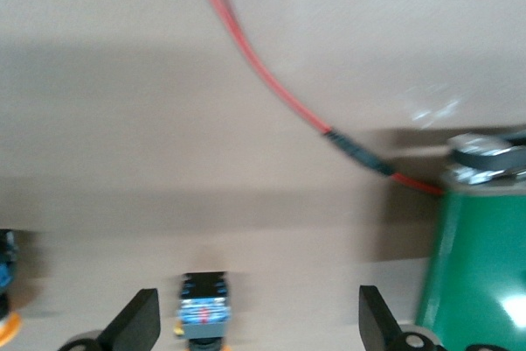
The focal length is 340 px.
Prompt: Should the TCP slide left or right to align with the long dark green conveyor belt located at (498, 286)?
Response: right

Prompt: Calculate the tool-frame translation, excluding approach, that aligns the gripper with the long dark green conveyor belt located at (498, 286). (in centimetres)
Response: right by 15.4, then down by 2.3

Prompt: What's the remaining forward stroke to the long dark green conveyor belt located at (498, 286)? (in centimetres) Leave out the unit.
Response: 5.7

